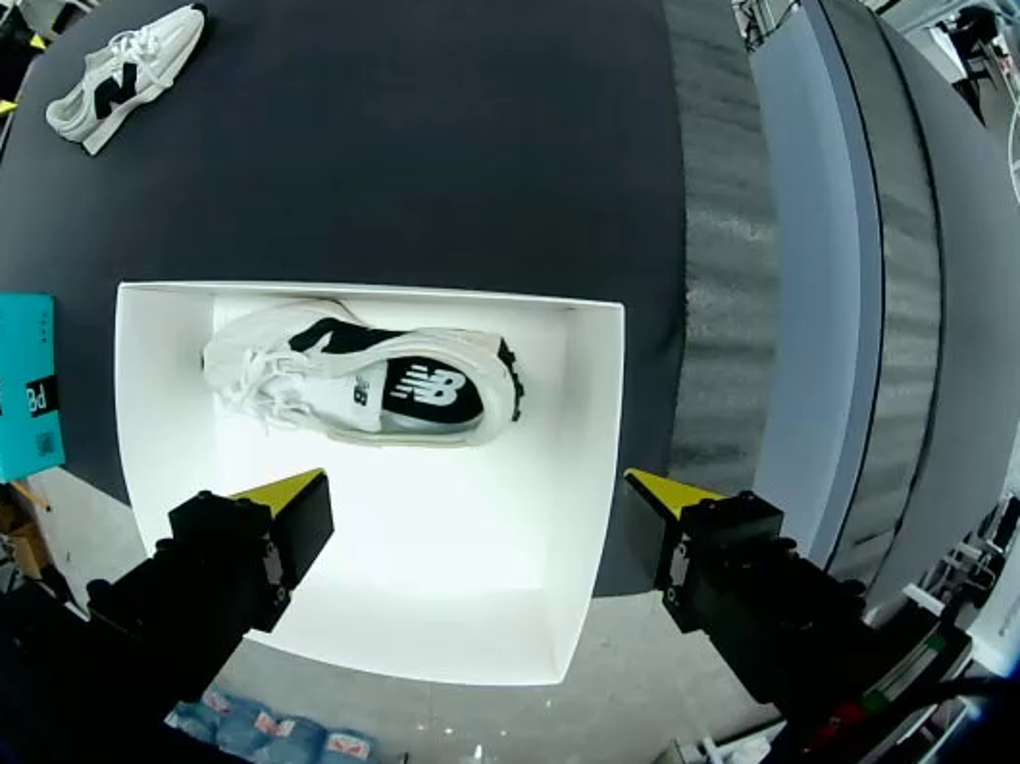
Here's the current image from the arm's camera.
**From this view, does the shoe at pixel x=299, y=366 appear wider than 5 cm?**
yep

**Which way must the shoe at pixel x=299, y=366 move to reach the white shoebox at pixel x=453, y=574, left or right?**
right

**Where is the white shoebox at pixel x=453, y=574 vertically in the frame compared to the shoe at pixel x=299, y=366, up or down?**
down

